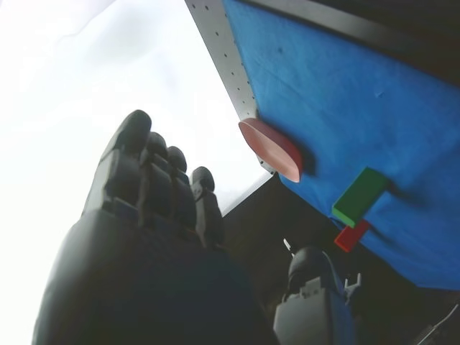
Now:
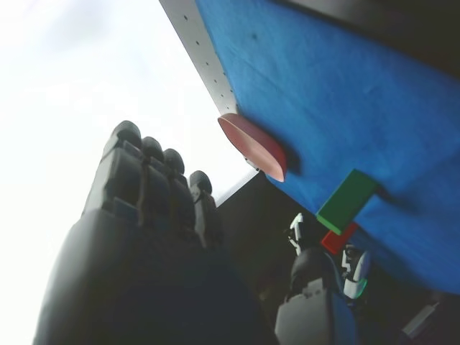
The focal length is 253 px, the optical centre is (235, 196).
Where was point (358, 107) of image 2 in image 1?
[370, 110]
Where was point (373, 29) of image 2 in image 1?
[382, 46]
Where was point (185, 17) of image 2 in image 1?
[217, 33]
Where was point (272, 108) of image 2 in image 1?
[291, 113]
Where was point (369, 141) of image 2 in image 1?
[379, 140]
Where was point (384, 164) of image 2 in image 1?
[393, 160]
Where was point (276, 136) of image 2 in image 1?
[293, 139]
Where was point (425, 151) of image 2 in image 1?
[429, 146]
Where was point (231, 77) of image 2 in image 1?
[254, 85]
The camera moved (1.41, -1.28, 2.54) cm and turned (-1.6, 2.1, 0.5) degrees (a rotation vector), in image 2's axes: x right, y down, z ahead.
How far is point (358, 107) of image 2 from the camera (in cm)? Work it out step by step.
In image 1: (370, 110)
Lens distortion: too large to triangulate
Estimated depth ≈ 14.7 cm
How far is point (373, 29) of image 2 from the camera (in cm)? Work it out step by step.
In image 1: (382, 46)
Lens distortion: too large to triangulate
Estimated depth ≈ 9.8 cm
